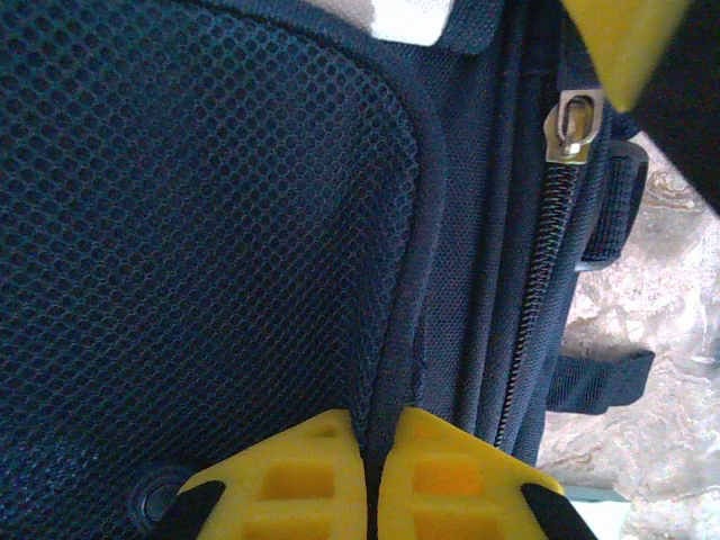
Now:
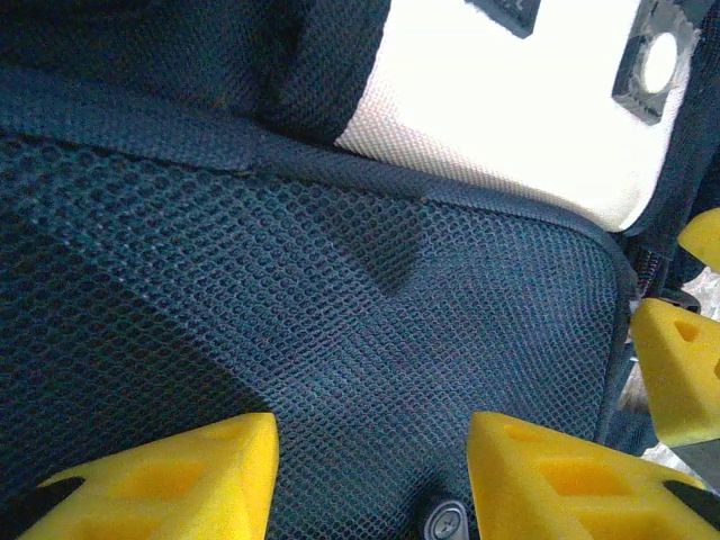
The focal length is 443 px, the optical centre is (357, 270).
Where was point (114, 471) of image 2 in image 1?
on the gripper
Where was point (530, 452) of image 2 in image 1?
on the gripper
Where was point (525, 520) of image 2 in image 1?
on the gripper
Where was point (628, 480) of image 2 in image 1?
on the gripper
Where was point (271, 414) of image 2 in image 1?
on the gripper
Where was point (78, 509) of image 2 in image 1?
on the gripper
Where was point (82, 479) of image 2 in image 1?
on the gripper
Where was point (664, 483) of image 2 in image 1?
on the gripper
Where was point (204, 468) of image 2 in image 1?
on the gripper
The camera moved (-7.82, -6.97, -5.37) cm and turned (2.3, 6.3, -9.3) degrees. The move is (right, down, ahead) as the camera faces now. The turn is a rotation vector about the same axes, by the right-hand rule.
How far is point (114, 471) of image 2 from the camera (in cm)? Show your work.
Match in image 1: it moves with the camera, so can't triangulate
Estimated depth ≈ 6.6 cm
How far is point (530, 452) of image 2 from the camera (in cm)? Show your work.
Match in image 1: it moves with the camera, so can't triangulate
Estimated depth ≈ 7.1 cm
